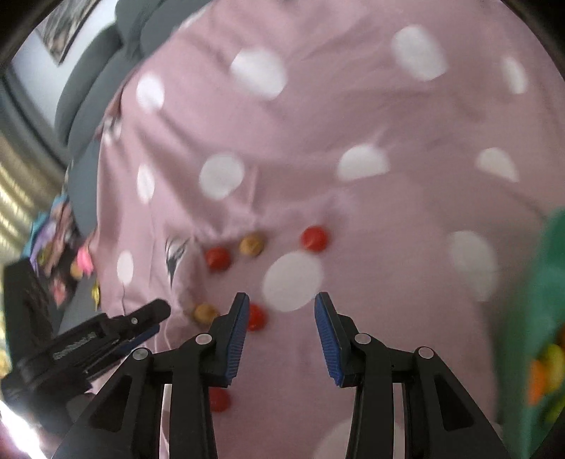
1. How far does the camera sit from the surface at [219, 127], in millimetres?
Its depth is about 272 millimetres.
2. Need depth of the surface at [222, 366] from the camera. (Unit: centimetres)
I'd say 6.8 centimetres.
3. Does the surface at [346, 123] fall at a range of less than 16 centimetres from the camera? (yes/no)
no
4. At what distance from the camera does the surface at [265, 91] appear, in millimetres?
Roughly 222 millimetres.
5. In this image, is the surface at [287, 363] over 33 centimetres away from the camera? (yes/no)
no
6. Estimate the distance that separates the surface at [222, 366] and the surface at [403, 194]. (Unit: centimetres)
I'd say 21.4 centimetres.
